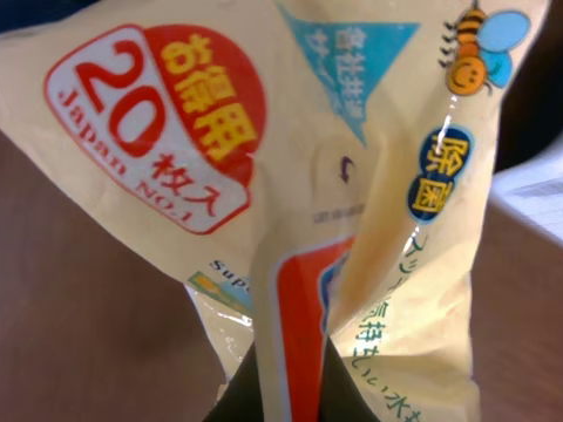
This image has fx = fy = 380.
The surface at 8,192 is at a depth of 176 millimetres.
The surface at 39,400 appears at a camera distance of 177 millimetres.
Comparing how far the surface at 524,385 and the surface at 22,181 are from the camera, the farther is the surface at 524,385.
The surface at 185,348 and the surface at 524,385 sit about 183 millimetres from each other.
